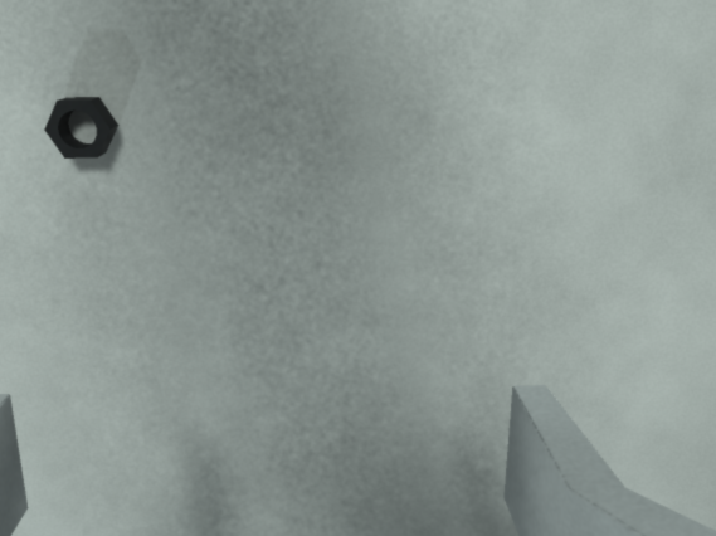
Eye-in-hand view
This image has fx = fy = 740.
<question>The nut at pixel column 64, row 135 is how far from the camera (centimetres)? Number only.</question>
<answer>20.9</answer>
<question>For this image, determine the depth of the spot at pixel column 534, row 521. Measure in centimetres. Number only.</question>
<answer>11.3</answer>
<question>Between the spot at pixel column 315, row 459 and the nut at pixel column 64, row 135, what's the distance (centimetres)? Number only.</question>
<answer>13.1</answer>
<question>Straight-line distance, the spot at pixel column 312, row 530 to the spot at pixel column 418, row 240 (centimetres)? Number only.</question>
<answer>11.2</answer>
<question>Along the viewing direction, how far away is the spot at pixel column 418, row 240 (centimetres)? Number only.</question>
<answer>22.6</answer>
